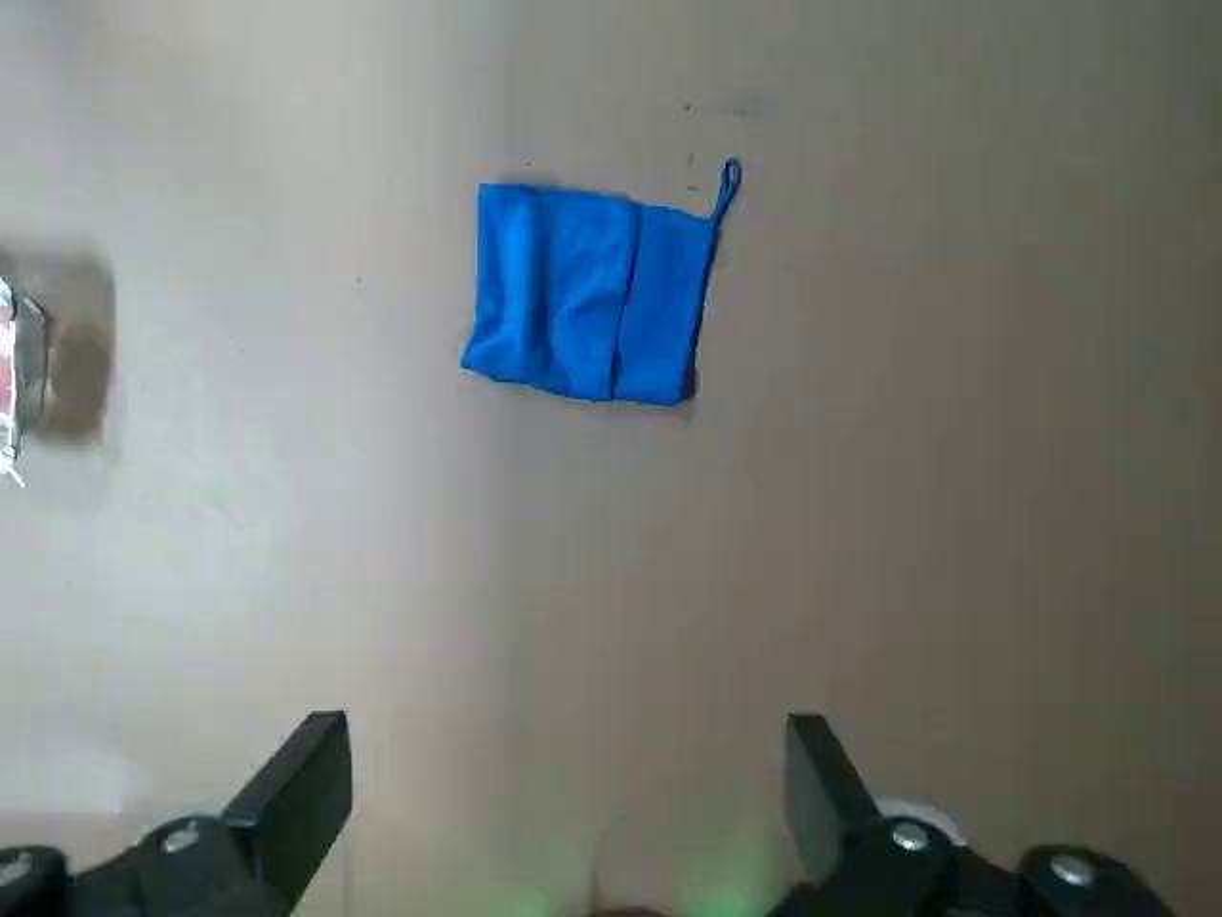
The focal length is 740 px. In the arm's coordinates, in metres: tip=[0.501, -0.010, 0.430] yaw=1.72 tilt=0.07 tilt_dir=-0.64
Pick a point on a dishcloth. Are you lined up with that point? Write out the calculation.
Dishcloth: pixel (594, 293)
Going straight down, the gripper lands at: (630, 441)
Gap right in the picture ≈ -0.025 m
Gap up in the picture ≈ 0.114 m
Picture right, in the arm's axes = (cos(yaw), sin(yaw)) = (cos(1.72), sin(1.72)) = (-0.149, 0.989)
Picture up, in the arm's axes = (-sin(yaw), cos(yaw)) = (-0.989, -0.149)
Move = gap right × picture right + gap up × picture up = -0.025 × (-0.149, 0.989) + 0.114 × (-0.989, -0.149) = (-0.109, -0.042) m
New position = tip + move = (0.501, -0.010) + (-0.109, -0.042) = (0.392, -0.052) m
Distance to move = √((-0.109)² + (-0.042)²) = 0.117 m
Lined up (within 0.02 m)? 0.117 ≥ 0.02, so no
